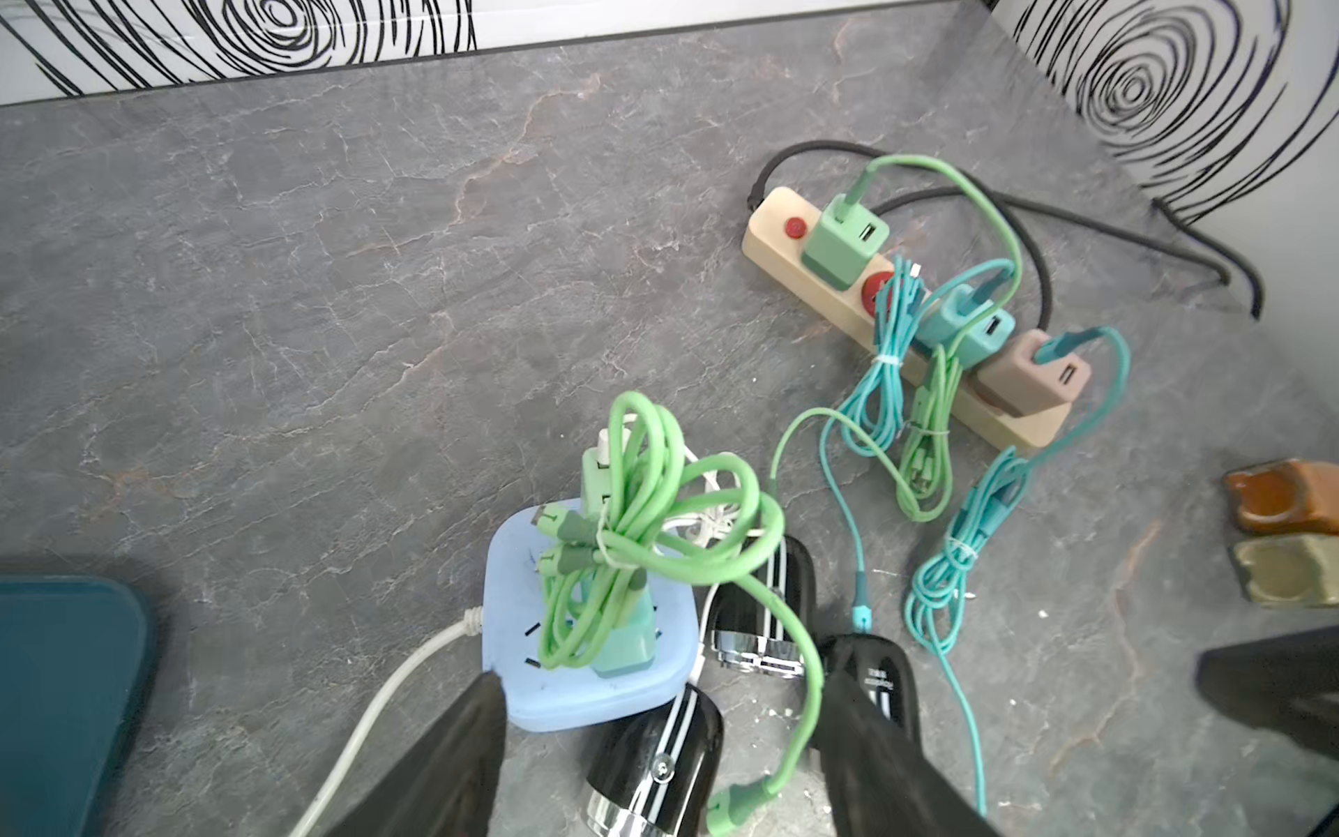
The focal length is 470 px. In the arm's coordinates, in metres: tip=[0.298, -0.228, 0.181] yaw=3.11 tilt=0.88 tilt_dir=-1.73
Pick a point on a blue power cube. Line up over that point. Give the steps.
Blue power cube: pixel (586, 696)
Where the gripper would land: (625, 663)
Gap right in the image ≈ -0.015 m
Gap up in the image ≈ -0.012 m
Image right, in the arm's axes = (cos(yaw), sin(yaw)) = (cos(3.11), sin(3.11)) = (-1.000, 0.032)
Image up, in the arm's axes = (-sin(yaw), cos(yaw)) = (-0.032, -1.000)
Move = gap right * image right + gap up * image up = -0.015 * (-1.000, 0.032) + (-0.012) * (-0.032, -1.000) = (0.015, 0.012) m
Goal = tip + move = (0.298, -0.228) + (0.015, 0.012) = (0.313, -0.216) m
Distance to move = sqrt(0.015^2 + 0.012^2) = 0.019 m
Lined up to begin with (within 0.02 m)? 0.019 < 0.02, so yes
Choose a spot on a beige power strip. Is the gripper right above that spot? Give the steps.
Beige power strip: pixel (768, 239)
Where the gripper would land: (625, 663)
Gap right in the image ≈ 0.099 m
Gap up in the image ≈ 0.258 m
Image right, in the arm's axes = (cos(yaw), sin(yaw)) = (cos(3.11), sin(3.11)) = (-1.000, 0.032)
Image up, in the arm's axes = (-sin(yaw), cos(yaw)) = (-0.032, -1.000)
Move = gap right * image right + gap up * image up = 0.099 * (-1.000, 0.032) + 0.258 * (-0.032, -1.000) = (-0.107, -0.255) m
Goal = tip + move = (0.298, -0.228) + (-0.107, -0.255) = (0.191, -0.483) m
Distance to move = sqrt((-0.107)^2 + (-0.255)^2) = 0.277 m
Lined up (within 0.02 m)? 0.277 >= 0.02, so no
